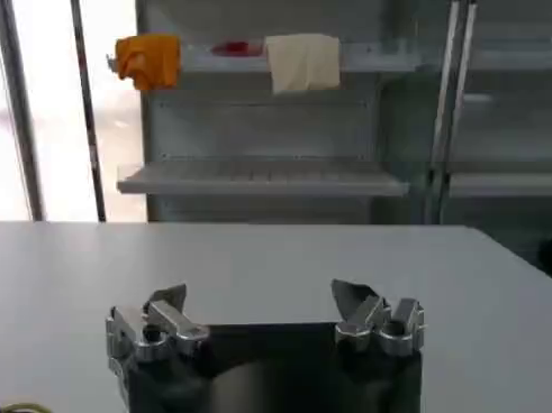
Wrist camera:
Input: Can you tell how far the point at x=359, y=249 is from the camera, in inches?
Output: 20.7 inches.
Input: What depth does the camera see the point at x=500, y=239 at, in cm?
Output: 154.4 centimetres.
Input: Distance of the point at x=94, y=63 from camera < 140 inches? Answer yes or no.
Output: Yes.
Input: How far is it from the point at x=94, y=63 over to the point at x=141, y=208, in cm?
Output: 65.8 centimetres.
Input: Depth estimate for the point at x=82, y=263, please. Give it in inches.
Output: 18.4 inches.
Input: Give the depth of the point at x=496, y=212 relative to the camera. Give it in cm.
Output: 151.3 centimetres.
